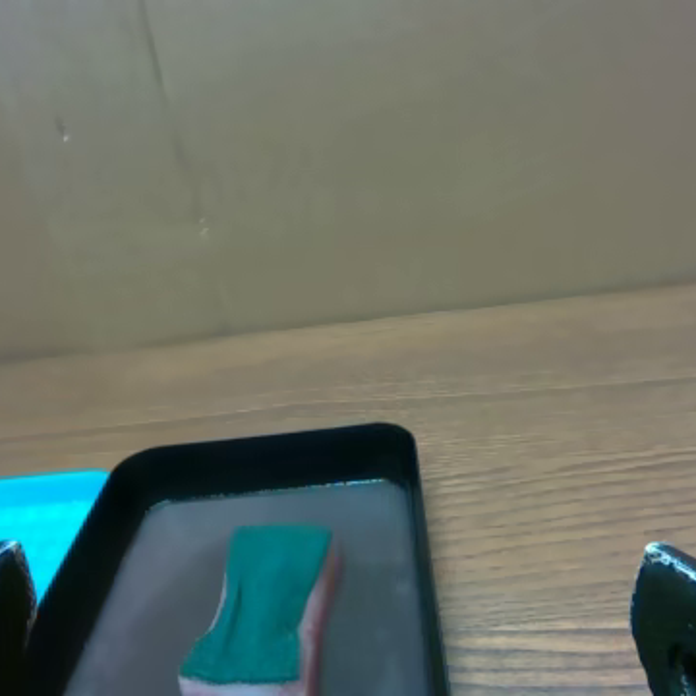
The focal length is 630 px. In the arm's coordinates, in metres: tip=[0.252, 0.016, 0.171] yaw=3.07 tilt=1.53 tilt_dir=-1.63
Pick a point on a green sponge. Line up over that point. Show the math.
Green sponge: pixel (246, 654)
Spot straight below the gripper: below the image
Error right in the image ≈ -0.061 m
Error up in the image ≈ 0.110 m
Image right, in the arm's axes = (cos(yaw), sin(yaw)) = (cos(3.07), sin(3.07)) = (-0.997, 0.072)
Image up, in the arm's axes = (-sin(yaw), cos(yaw)) = (-0.072, -0.997)
Move = error right × image right + error up × image up = -0.061 × (-0.997, 0.072) + 0.110 × (-0.072, -0.997) = (0.053, -0.114) m
Goal = tip + move = (0.252, 0.016) + (0.053, -0.114) = (0.305, -0.098) m
Length of the move = √(0.053² + (-0.114)²) = 0.126 m
Lined up already (within 0.02 m)? 0.126 ≥ 0.02, so no
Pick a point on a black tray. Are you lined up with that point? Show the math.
Black tray: pixel (130, 602)
Spot straight below the gripper: below the image
Error right in the image ≈ -0.141 m
Error up in the image ≈ 0.172 m
Image right, in the arm's axes = (cos(yaw), sin(yaw)) = (cos(3.07), sin(3.07)) = (-0.997, 0.072)
Image up, in the arm's axes = (-sin(yaw), cos(yaw)) = (-0.072, -0.997)
Move = error right × image right + error up × image up = -0.141 × (-0.997, 0.072) + 0.172 × (-0.072, -0.997) = (0.128, -0.182) m
Goal = tip + move = (0.252, 0.016) + (0.128, -0.182) = (0.380, -0.166) m
Length of the move = √(0.128² + (-0.182)²) = 0.223 m
Lined up (within 0.02 m)? 0.223 ≥ 0.02, so no
